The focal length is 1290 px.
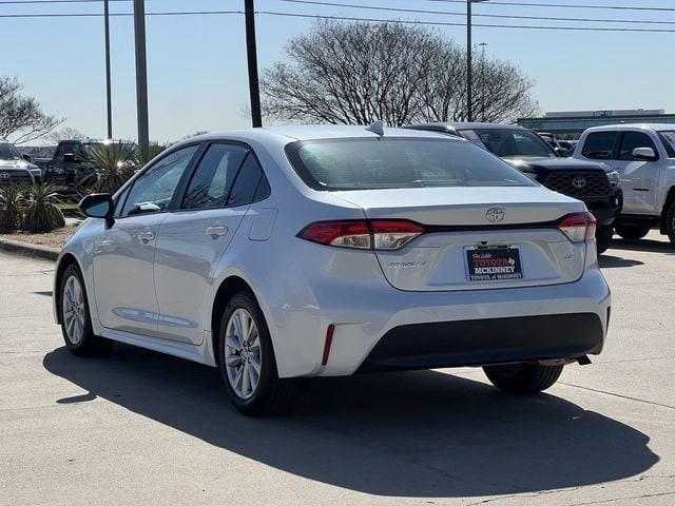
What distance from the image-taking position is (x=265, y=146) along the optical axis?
7395 mm

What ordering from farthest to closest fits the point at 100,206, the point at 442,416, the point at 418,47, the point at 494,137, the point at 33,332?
the point at 418,47
the point at 494,137
the point at 33,332
the point at 100,206
the point at 442,416

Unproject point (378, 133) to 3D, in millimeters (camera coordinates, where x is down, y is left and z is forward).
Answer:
(-713, -242, 7680)

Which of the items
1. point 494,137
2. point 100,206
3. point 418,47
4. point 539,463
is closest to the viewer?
point 539,463

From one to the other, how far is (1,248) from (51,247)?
4.40 feet

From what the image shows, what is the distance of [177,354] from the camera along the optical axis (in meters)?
7.79

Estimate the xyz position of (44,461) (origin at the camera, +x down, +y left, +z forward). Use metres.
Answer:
(0.99, 1.39, 6.14)

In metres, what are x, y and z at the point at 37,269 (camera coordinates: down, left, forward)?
(0.20, 3.75, 16.12)

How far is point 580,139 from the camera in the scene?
20.0 m

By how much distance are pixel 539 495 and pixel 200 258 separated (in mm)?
2738

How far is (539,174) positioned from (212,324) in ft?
32.7

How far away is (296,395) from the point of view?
22.5ft

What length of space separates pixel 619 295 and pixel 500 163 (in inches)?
214

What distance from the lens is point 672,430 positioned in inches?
266

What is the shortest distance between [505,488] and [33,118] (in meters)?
76.2

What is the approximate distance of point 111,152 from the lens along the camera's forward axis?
20953 millimetres

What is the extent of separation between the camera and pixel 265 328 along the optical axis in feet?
22.2

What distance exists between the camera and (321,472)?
5891mm

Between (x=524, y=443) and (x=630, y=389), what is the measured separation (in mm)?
1685

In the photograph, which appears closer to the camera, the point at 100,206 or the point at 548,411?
the point at 548,411

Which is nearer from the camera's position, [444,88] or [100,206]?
[100,206]

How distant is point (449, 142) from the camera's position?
306 inches

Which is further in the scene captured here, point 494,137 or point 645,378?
point 494,137
